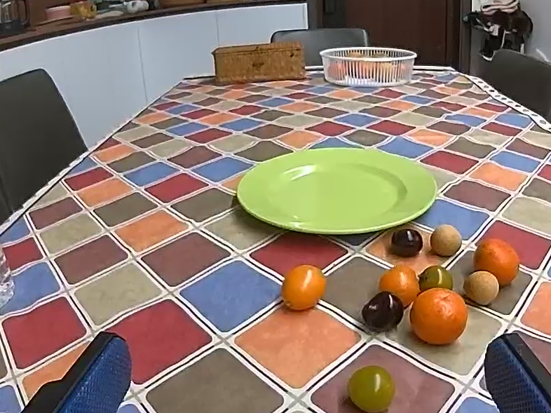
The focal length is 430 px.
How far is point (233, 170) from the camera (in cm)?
57.6
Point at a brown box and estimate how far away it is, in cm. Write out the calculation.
Location: (248, 61)
Edges: (215, 64), (304, 59)
Apparent size = sqrt((304 - 215)**2 + (64 - 59)**2) = 89 px
Real size ~ 24.8 cm
Depth = focal length * real size / apparent size = 430 * 24.8 / 89 = 119.8 cm
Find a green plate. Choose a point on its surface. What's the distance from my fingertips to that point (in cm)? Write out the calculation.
Where the fingertips would meet: at (307, 326), depth ~ 13.1 cm
Green plate: at (314, 191), depth ~ 49.8 cm
Ahead = object depth - fingertip depth = 49.8 - 13.1 = 36.7 cm
Right of the fingertips ~ 0.7 cm
Down from the fingertips ~ -6.1 cm
Total distance = sqrt(ahead**2 + right**2 + down**2) = sqrt(36.7**2 + 0.7**2 + (-6.1)**2) = 37.2 cm
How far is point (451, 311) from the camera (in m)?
0.270
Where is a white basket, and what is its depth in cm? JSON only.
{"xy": [373, 67], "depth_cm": 102.4}
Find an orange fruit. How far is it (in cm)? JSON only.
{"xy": [439, 314], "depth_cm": 27.0}
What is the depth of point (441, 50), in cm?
253.1
